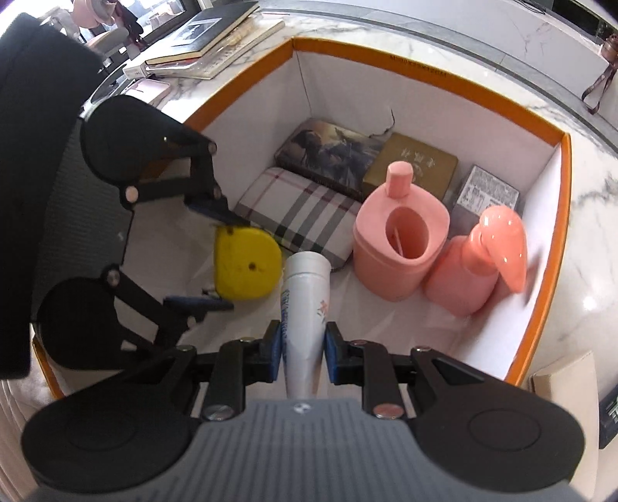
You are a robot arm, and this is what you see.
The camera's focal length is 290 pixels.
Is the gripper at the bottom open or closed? It is closed on an object.
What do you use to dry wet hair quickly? A hair dryer
Please tell me the depth of the white tube near (304, 293) as seen from the camera. [mm] Format: JSON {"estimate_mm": 130}
For this photo, is the dark picture box near (328, 151) or the surface at (137, 126) closer to the camera? Format: JSON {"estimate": "surface at (137, 126)"}
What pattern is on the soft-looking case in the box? Plaid checks
Is the small grey carton near (486, 189) or the surface at (183, 153) the nearer one? Format: JSON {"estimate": "surface at (183, 153)"}
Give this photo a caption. Robot grippers reach into an orange-rimmed white box of assorted items.
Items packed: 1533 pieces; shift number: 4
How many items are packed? 1533 pieces
Check whether the distance from the camera to the surface at (382, 114) exceeds 95 mm. Format: JSON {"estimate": true}
